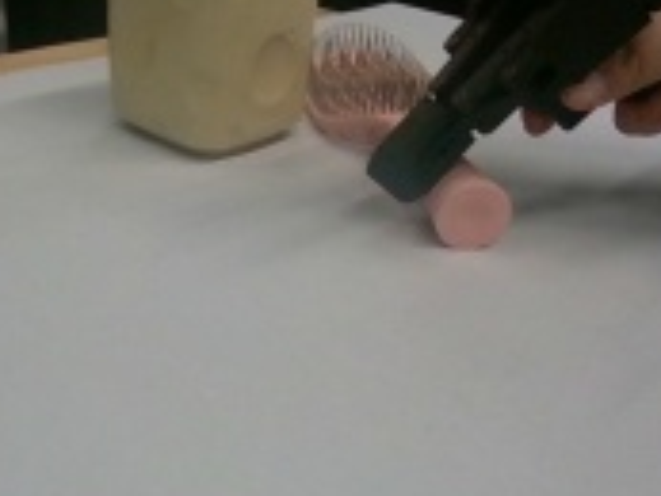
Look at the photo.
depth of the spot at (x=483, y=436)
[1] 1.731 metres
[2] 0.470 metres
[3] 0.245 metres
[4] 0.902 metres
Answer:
[3]
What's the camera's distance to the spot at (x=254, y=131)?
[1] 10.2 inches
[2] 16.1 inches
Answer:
[2]
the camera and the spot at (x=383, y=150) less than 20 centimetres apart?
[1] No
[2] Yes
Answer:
[1]
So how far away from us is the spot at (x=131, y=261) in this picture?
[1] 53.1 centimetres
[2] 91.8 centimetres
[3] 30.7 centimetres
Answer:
[3]
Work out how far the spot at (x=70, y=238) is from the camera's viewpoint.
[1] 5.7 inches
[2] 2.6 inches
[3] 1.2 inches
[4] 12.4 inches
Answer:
[4]
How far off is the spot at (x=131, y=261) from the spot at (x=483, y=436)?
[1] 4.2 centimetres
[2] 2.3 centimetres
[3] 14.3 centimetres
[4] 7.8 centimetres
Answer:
[3]
